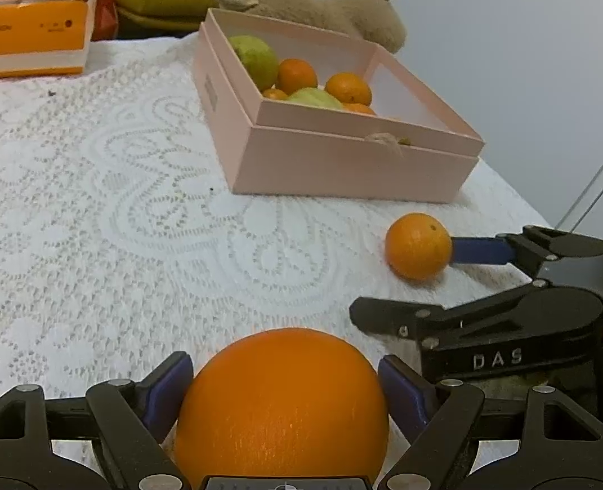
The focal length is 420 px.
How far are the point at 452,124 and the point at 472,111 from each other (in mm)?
403

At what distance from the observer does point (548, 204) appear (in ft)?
1.996

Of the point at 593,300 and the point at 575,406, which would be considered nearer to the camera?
the point at 575,406

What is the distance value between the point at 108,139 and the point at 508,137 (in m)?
0.625

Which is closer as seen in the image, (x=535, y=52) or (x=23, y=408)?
(x=23, y=408)

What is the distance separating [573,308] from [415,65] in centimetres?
71.7

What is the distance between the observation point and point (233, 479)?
0.061 m

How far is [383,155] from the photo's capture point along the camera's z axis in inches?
11.13

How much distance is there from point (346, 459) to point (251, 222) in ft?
0.558

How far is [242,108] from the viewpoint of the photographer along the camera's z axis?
246 millimetres

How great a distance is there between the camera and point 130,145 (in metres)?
0.267

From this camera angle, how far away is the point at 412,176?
0.309 meters

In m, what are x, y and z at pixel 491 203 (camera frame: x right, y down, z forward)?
(0.190, -0.043, 0.390)

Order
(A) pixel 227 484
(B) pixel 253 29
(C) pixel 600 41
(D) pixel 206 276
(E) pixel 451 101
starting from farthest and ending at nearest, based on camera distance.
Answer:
(E) pixel 451 101, (C) pixel 600 41, (B) pixel 253 29, (D) pixel 206 276, (A) pixel 227 484

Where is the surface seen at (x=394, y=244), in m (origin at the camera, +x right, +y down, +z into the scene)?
(0.056, -0.001, 0.251)

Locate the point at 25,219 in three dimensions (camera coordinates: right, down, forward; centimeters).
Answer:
(-14.9, -1.5, 19.3)

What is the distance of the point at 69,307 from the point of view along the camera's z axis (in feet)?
0.553

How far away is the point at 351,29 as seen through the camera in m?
0.430

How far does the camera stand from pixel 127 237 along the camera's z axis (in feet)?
0.689

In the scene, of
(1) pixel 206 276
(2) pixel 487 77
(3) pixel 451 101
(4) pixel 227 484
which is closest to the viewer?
(4) pixel 227 484

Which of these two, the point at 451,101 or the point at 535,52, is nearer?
the point at 535,52

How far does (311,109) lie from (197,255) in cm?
10.7

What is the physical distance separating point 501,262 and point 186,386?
0.739 feet
